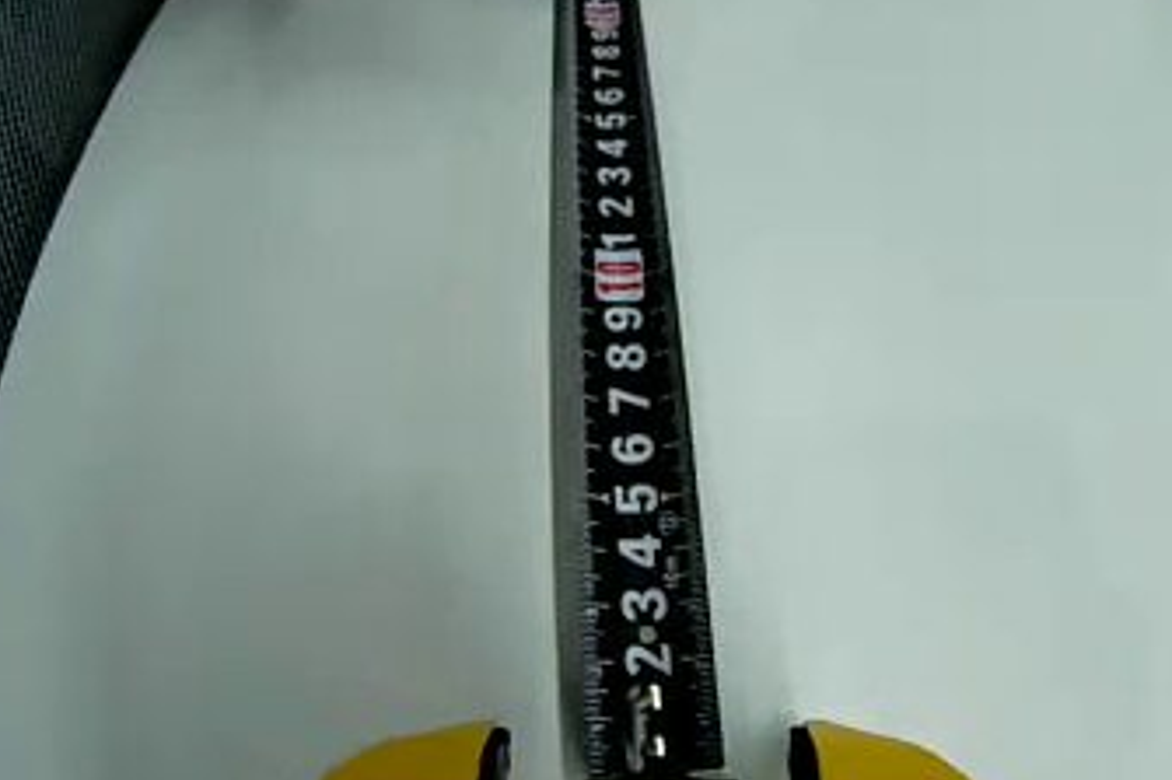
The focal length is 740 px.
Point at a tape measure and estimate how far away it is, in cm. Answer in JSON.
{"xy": [634, 582], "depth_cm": 12.7}
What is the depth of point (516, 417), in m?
0.16
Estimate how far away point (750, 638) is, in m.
0.14
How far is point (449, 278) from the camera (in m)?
0.17
